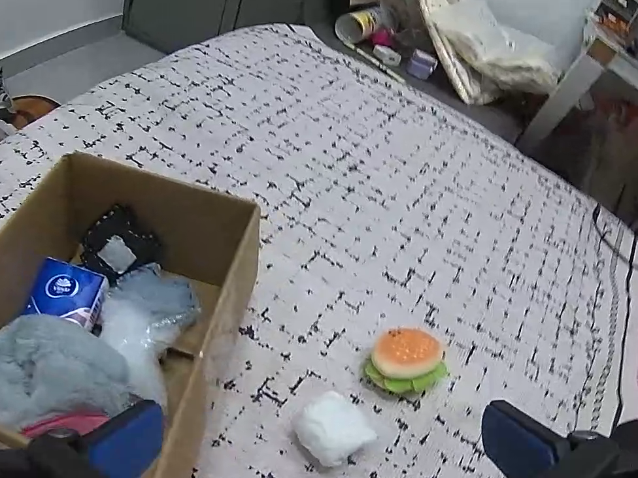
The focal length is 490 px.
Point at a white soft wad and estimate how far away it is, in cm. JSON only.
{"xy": [333, 428], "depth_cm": 28.9}
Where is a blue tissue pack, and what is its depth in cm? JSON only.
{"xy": [65, 294], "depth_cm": 30.3}
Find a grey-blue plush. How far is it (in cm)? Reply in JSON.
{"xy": [48, 369], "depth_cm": 22.6}
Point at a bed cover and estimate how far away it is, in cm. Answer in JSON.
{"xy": [395, 192], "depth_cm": 51.7}
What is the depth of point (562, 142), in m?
0.902
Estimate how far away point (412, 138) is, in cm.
60.2
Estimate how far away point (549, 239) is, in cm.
54.1
